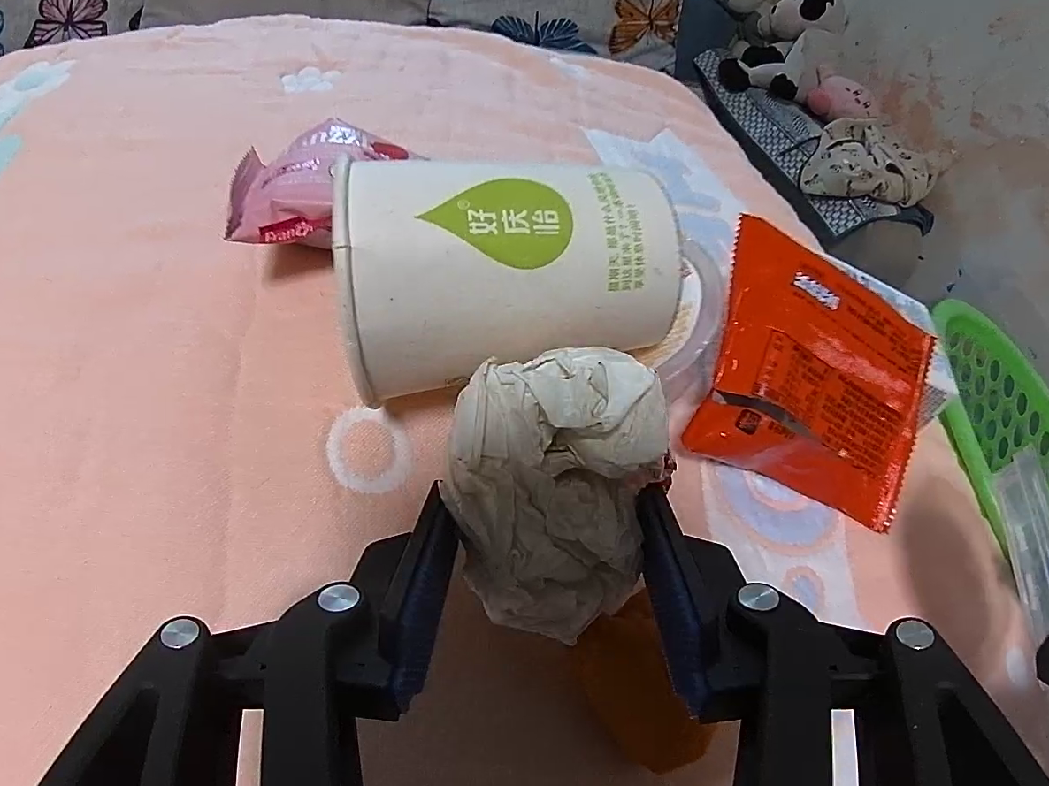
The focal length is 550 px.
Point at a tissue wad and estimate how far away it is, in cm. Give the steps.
Pixel: (555, 443)
Opposite edges: (448, 465), (634, 506)
Size in the image = sqrt((634 - 448)^2 + (506 - 465)^2) = 190 px
Actual size: about 3.8 cm
Distance from the camera = focal length * actual size / size in the image = 550 * 3.8 / 190 = 11.0 cm
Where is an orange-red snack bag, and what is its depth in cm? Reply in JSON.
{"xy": [821, 370], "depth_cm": 17.0}
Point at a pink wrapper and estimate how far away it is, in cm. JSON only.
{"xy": [286, 199], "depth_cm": 16.1}
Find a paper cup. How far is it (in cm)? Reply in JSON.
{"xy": [457, 267], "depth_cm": 11.4}
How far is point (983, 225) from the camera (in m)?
0.78
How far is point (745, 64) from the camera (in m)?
1.09
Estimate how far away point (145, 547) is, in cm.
11.1
